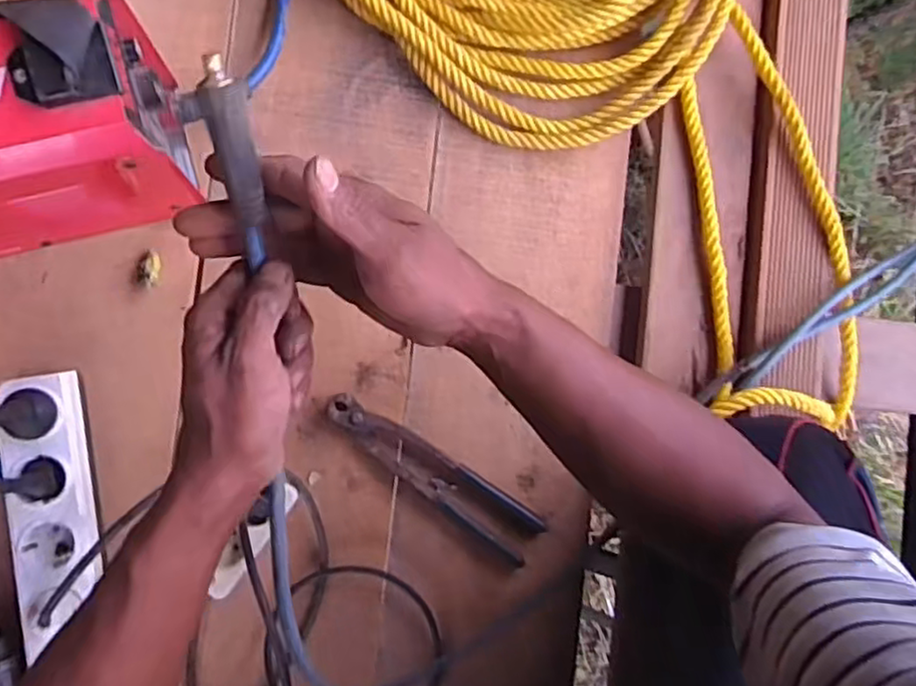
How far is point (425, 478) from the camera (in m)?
0.608
